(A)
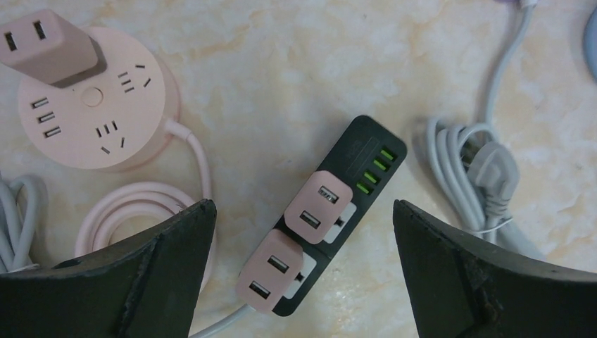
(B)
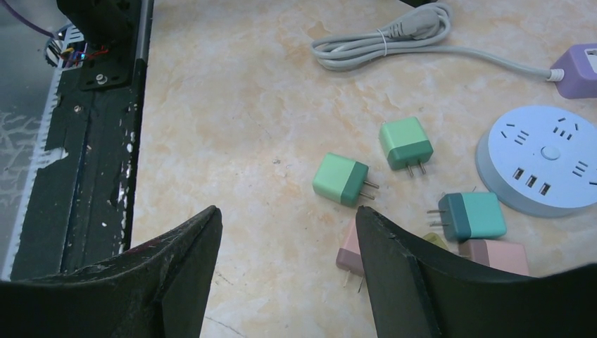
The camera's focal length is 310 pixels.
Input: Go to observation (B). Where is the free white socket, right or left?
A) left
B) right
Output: B)
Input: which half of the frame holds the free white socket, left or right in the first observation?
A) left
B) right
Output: A)
